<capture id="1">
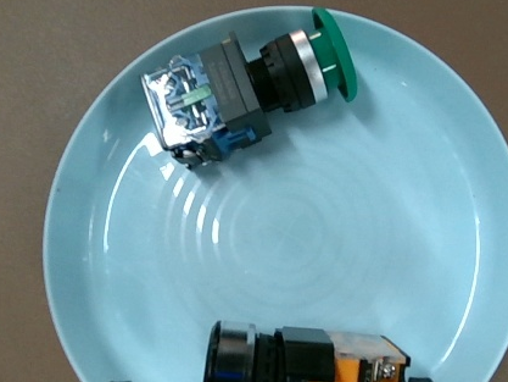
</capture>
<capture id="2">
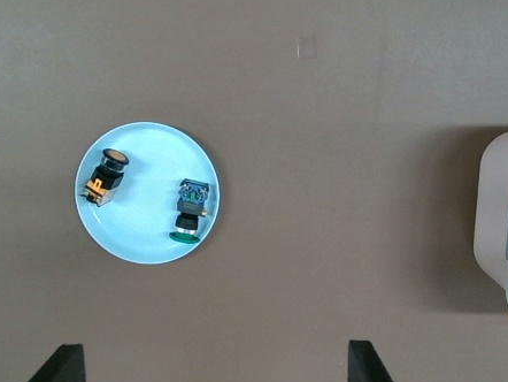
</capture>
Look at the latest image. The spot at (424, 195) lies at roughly 59.1cm from the camera.
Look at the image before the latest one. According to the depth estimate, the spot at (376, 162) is 19.5cm from the camera.
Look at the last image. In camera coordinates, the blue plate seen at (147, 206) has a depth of 58.8cm.
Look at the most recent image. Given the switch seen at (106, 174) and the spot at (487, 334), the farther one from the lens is the spot at (487, 334).
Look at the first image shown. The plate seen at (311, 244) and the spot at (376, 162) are 4.4cm apart.
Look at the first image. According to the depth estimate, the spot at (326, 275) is 18.9cm from the camera.
